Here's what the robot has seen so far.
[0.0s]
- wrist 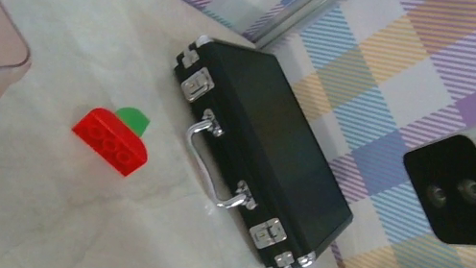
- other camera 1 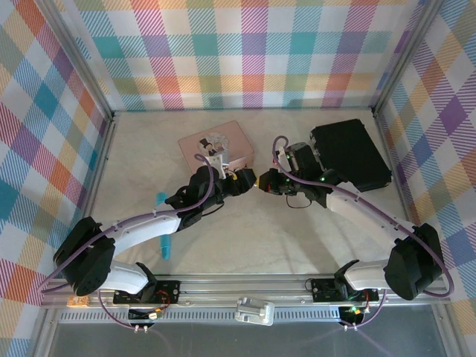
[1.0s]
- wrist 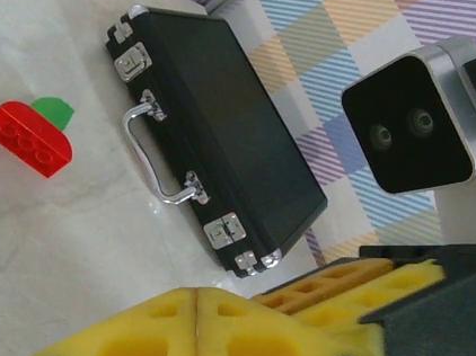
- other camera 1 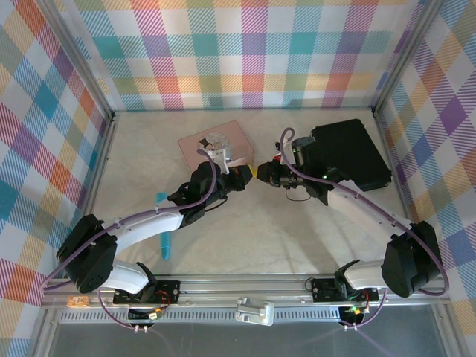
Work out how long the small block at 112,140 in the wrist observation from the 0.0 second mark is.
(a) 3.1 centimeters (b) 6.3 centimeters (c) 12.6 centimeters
(b)
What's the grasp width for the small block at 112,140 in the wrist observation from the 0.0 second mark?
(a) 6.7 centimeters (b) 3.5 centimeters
(b)
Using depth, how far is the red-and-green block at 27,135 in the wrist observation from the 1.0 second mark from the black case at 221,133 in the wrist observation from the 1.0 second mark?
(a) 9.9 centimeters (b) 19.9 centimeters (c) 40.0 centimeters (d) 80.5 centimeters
(b)
